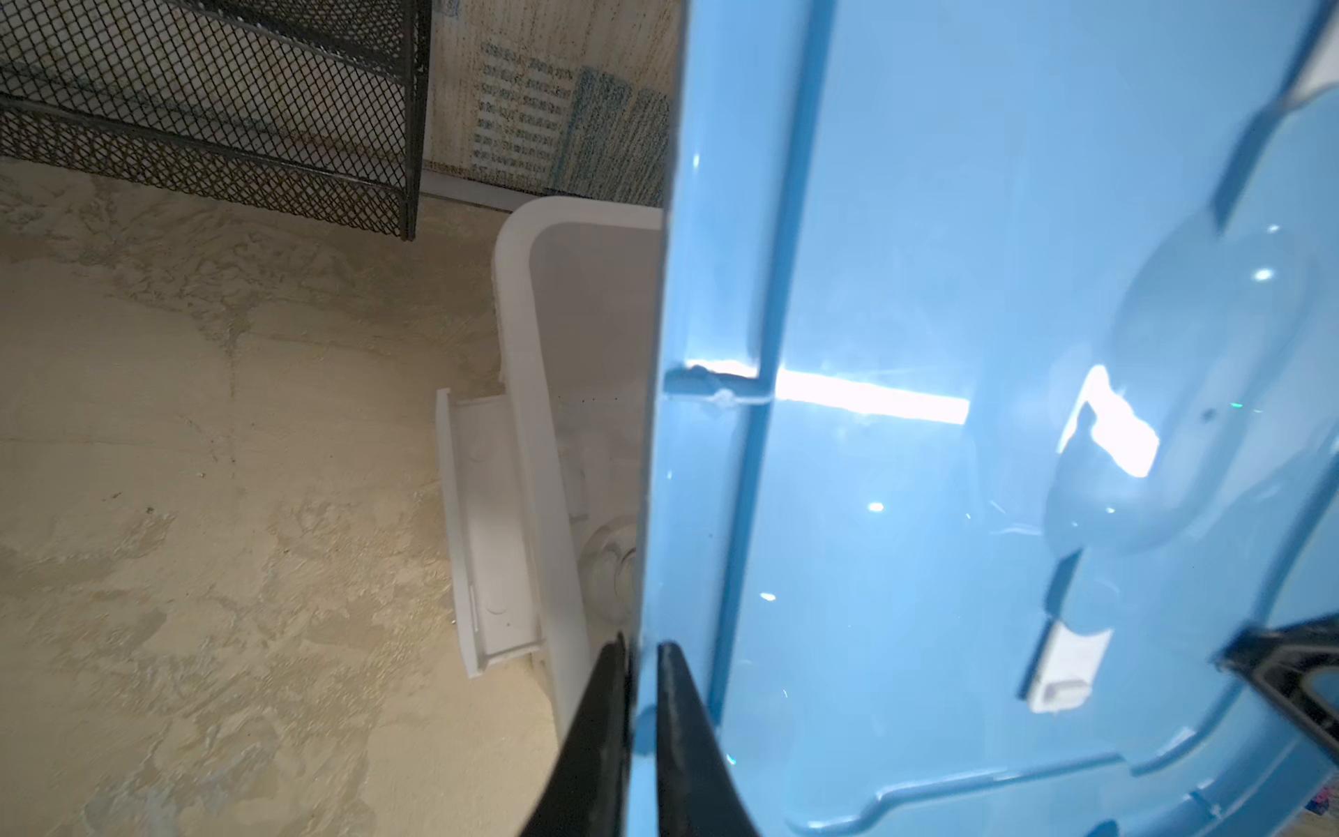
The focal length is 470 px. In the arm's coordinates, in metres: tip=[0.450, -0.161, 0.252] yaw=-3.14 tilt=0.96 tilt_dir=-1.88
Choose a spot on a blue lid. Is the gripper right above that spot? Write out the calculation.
Blue lid: pixel (997, 396)
Going straight down, the gripper lands at: (563, 663)
Gap right in the image ≈ 0.063 m
Gap up in the image ≈ 0.050 m
Image right, in the arm's axes = (cos(yaw), sin(yaw)) = (cos(-3.14), sin(-3.14)) = (-1.000, -0.002)
Image up, in the arm's axes = (-sin(yaw), cos(yaw)) = (0.002, -1.000)
Move = gap right × image right + gap up × image up = 0.063 × (-1.000, -0.002) + 0.050 × (0.002, -1.000) = (-0.063, -0.050) m
New position = tip + move = (0.450, -0.161) + (-0.063, -0.050) = (0.387, -0.211) m
Length of the move = √((-0.063)² + (-0.050)²) = 0.080 m
Lined up (within 0.02 m)? 0.080 ≥ 0.02, so no
